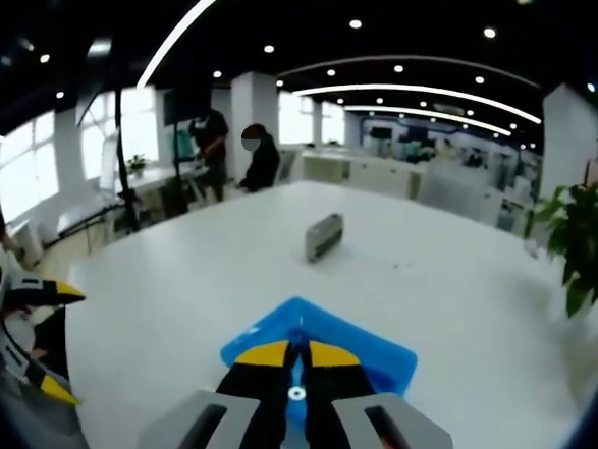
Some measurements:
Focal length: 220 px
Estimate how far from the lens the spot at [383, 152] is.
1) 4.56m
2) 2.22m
1
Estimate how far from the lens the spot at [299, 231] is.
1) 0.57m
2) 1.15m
1
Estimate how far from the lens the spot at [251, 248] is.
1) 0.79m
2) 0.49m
2
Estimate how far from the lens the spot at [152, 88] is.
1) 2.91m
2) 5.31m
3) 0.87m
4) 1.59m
1
